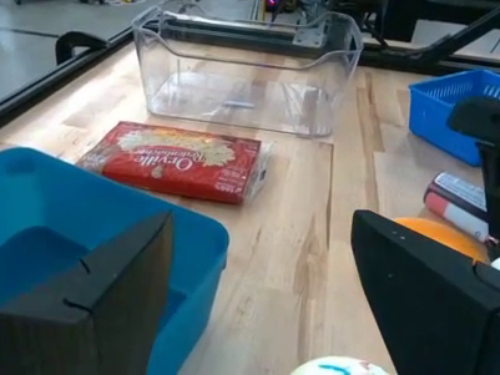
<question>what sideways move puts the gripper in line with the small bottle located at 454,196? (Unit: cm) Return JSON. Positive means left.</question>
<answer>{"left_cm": -17.5}</answer>
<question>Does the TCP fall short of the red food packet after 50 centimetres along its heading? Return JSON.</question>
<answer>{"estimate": false}</answer>
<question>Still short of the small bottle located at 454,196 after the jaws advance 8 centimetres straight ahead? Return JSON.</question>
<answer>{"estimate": true}</answer>
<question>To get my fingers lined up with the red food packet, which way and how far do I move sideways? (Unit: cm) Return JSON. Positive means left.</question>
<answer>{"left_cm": 6.4}</answer>
